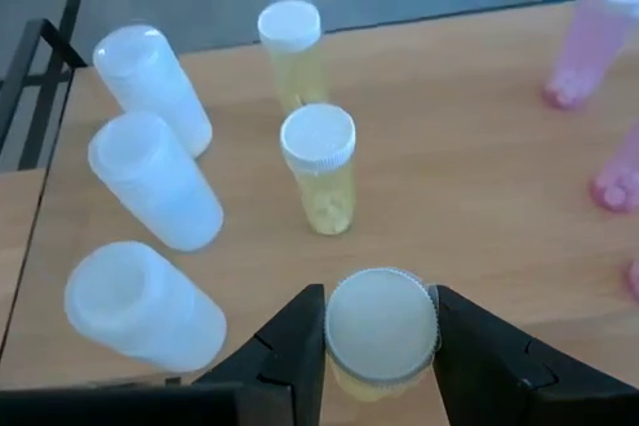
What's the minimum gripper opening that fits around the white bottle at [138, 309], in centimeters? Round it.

3cm, roughly.

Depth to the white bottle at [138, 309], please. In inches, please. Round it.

Roughly 5in from the viewpoint.

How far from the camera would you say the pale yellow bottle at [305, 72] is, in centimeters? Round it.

About 19cm.

